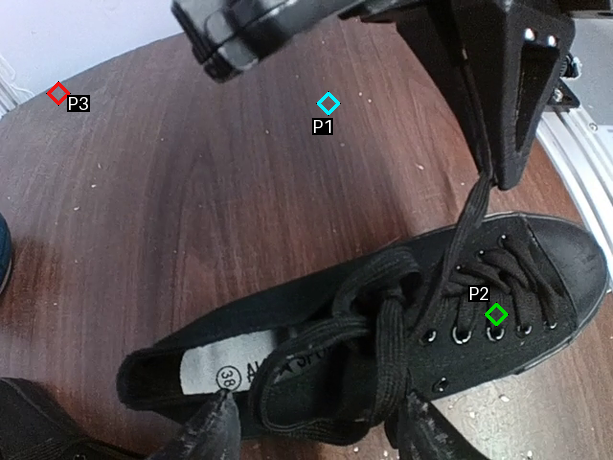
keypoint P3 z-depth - 33.2 centimeters
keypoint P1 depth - 24.9 centimeters
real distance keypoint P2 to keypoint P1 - 20.6 centimeters
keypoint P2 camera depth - 11.5 centimeters
